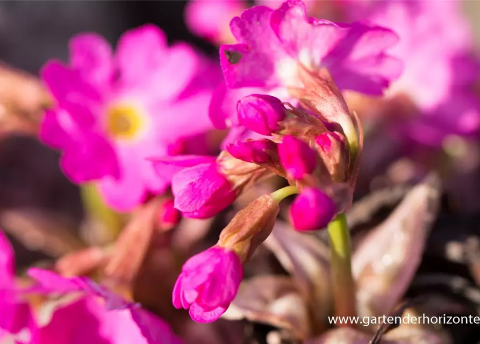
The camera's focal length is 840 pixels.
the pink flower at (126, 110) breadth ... 2.6 centimeters
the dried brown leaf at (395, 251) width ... 0.8 centimeters
